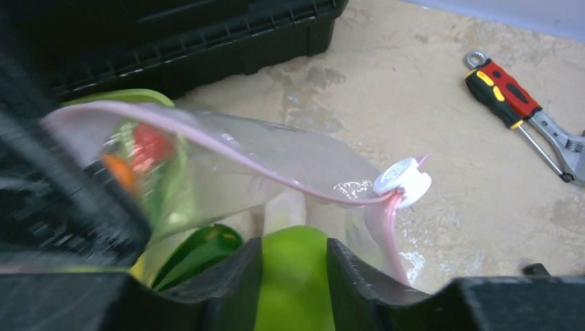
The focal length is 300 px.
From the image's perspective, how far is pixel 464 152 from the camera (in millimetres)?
426

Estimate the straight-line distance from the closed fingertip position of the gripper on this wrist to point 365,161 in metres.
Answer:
0.293

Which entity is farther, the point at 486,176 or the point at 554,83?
the point at 554,83

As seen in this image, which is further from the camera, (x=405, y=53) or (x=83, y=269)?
(x=405, y=53)

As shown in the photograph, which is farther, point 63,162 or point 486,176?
point 486,176

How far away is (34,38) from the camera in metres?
0.301

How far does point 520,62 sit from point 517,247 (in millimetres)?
294

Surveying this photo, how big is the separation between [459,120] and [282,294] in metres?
0.415

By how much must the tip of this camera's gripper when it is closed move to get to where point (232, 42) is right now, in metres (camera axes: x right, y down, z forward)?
(-0.078, -0.191, 0.218)

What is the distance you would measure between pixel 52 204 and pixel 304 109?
1.293ft

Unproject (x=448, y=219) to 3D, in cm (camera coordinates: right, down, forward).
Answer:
(20.0, 6.7, 39.7)

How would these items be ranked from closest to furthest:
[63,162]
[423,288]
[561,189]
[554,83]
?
[63,162]
[423,288]
[561,189]
[554,83]

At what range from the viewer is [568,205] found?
399 millimetres

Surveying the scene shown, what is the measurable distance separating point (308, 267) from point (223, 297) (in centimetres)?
7.3

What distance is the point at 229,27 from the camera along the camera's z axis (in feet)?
1.169

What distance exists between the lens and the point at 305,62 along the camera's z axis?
480 millimetres

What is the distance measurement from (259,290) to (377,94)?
0.399 meters

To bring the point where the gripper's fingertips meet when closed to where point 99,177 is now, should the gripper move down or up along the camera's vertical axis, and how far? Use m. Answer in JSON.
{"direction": "up", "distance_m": 0.034}

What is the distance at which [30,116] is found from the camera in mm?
74

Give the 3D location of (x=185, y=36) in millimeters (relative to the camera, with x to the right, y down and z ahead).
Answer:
(-131, -157, 350)

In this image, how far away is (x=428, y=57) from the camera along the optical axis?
47.9 centimetres

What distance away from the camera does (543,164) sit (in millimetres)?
418

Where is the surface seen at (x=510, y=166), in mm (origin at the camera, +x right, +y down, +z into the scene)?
(300, -4, 418)

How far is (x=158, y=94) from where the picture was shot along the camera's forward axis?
1.241ft

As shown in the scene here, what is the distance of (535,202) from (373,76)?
28.7 centimetres

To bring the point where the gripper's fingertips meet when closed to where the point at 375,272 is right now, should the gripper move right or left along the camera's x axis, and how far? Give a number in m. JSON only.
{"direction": "right", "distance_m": 0.027}

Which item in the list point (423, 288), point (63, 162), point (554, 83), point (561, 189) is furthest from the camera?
point (554, 83)
